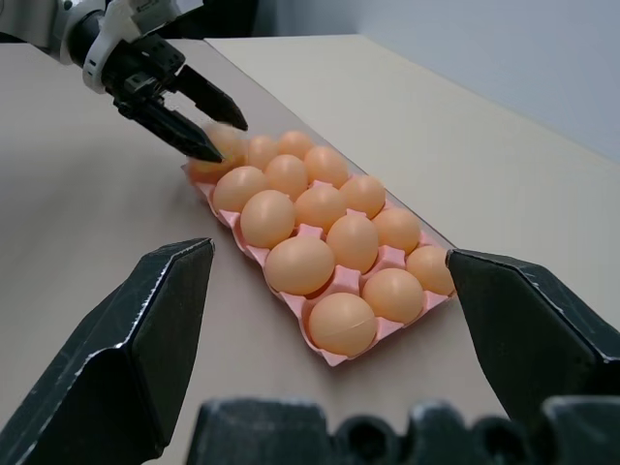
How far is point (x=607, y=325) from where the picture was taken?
6.1cm.
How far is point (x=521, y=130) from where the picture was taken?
59.7cm.
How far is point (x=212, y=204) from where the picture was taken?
31.4cm.
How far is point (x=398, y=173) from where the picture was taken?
44.0cm.
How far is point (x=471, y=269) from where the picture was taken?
9.1cm.
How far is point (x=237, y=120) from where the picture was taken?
36.7cm.
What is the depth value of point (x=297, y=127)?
50.2cm.
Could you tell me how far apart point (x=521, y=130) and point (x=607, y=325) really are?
63.5cm.
